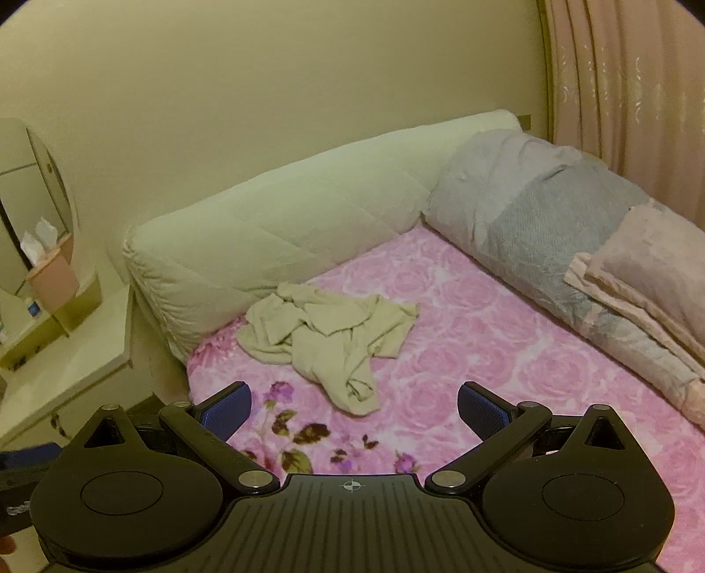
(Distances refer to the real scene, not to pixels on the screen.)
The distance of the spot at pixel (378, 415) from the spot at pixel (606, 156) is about 1784 mm.
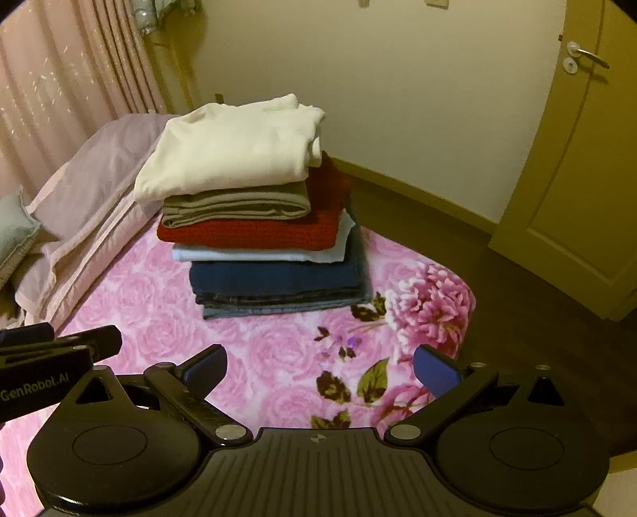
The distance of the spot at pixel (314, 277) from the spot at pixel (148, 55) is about 1954 mm.
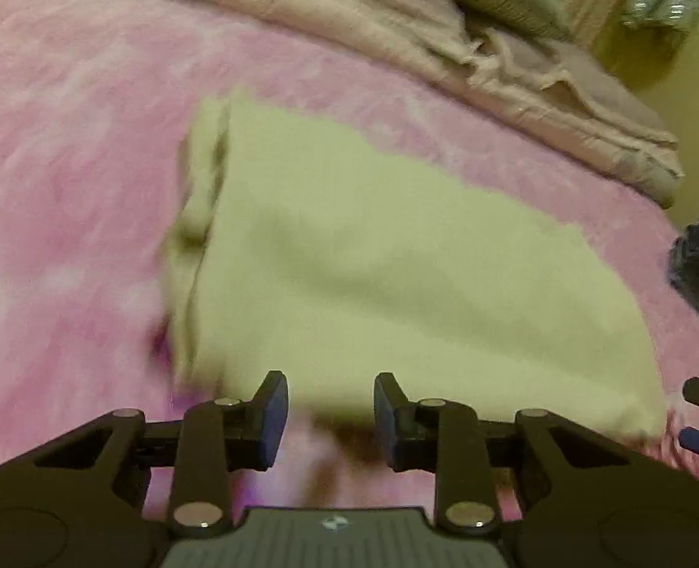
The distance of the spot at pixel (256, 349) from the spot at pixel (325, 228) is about 87 mm.
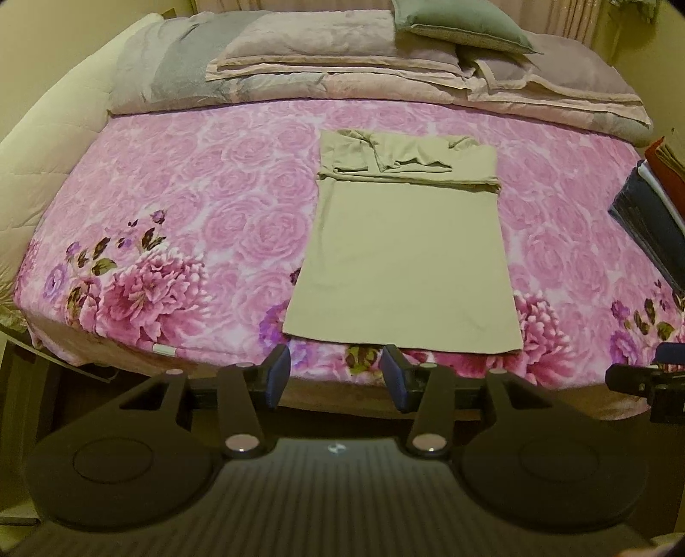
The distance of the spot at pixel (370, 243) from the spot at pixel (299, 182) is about 210 mm.
